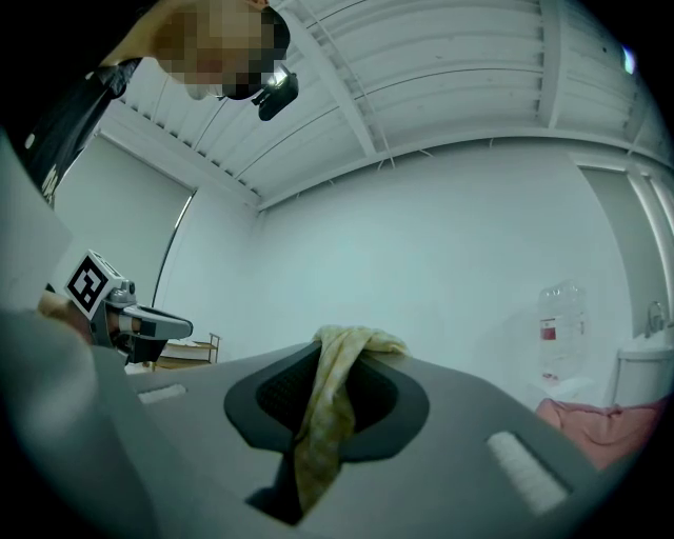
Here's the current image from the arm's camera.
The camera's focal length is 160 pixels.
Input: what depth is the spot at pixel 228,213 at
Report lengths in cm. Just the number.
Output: 186.7
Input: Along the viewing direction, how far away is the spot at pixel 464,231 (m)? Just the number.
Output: 0.882
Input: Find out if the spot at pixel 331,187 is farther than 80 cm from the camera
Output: yes
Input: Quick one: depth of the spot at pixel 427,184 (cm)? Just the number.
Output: 112.0
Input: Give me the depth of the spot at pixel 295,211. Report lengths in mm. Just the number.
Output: 1906
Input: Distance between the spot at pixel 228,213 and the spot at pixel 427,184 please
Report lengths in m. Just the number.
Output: 2.348
